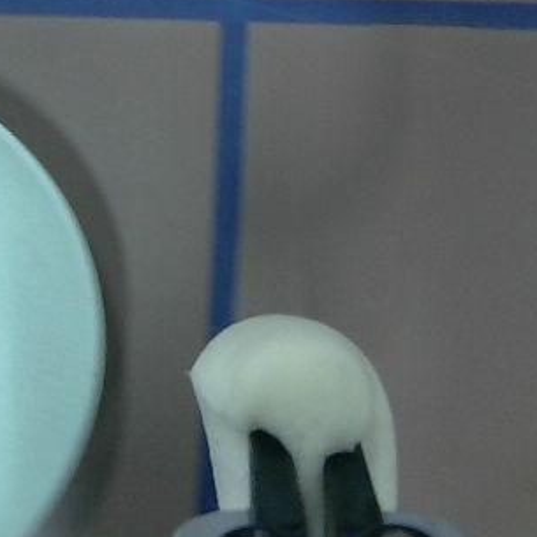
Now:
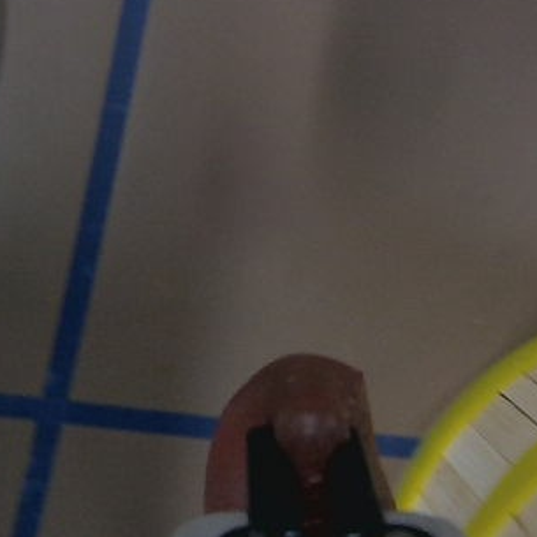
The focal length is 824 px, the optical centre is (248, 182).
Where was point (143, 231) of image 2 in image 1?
hidden
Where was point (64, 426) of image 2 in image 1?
out of view
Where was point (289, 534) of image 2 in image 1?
on the gripper
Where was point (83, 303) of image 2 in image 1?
out of view
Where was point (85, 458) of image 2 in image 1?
out of view
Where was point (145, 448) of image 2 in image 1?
out of view
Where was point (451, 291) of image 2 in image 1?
out of view
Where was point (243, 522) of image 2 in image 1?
on the gripper
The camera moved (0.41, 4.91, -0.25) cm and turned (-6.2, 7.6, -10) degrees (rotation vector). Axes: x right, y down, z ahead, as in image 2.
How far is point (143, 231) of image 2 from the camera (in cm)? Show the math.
Same point in image 1: hidden, so can't triangulate
Depth ~ 32.5 cm
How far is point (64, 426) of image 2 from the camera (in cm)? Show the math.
Same point in image 1: out of view, so can't triangulate
Depth ~ 33.9 cm
